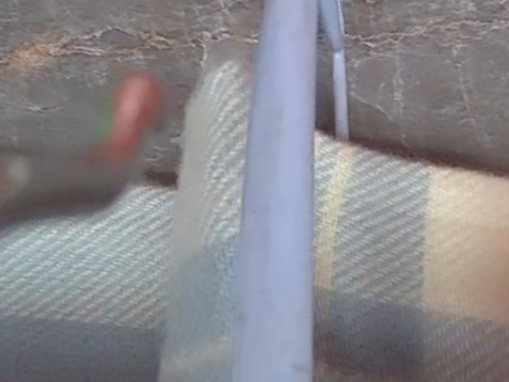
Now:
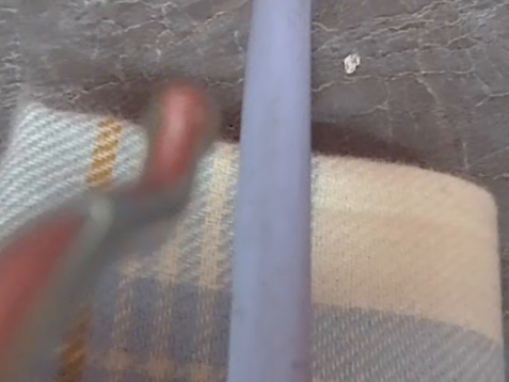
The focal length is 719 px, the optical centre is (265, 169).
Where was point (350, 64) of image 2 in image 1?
out of view
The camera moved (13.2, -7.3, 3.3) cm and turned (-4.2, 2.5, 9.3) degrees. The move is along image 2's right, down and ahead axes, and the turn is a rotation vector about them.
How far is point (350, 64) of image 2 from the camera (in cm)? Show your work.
In image 1: out of view, so can't triangulate
Depth by eye ≈ 25.1 cm
